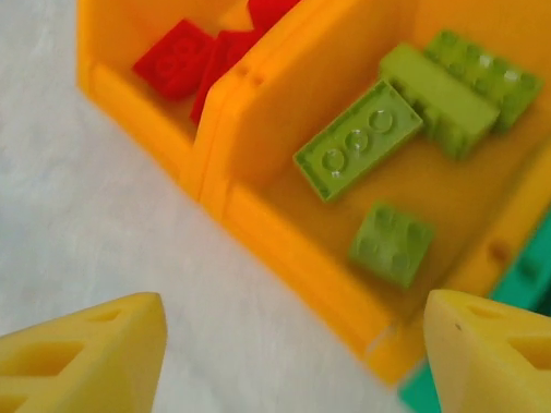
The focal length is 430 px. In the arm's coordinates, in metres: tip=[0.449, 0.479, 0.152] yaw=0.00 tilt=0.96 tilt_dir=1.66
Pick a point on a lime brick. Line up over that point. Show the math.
Lime brick: pixel (381, 119)
Where the gripper would land: (330, 352)
Offset right in the image ≈ 0.035 m
Offset up in the image ≈ 0.110 m
Image right, in the arm's axes = (cos(yaw), sin(yaw)) = (cos(0.00), sin(0.00)) = (1.000, 0.000)
Image up, in the arm's axes = (-sin(yaw), cos(yaw)) = (0.000, 1.000)
Move = offset right · image right + offset up · image up = 0.035 · (1.000, 0.000) + 0.110 · (0.000, 1.000) = (0.035, 0.110) m
Target = tip + move = (0.449, 0.479) + (0.035, 0.110) = (0.484, 0.589) m
Length of the move = √(0.035² + 0.110²) = 0.115 m
Lined up before the move (within 0.02 m)? 0.115 ≥ 0.02, so no
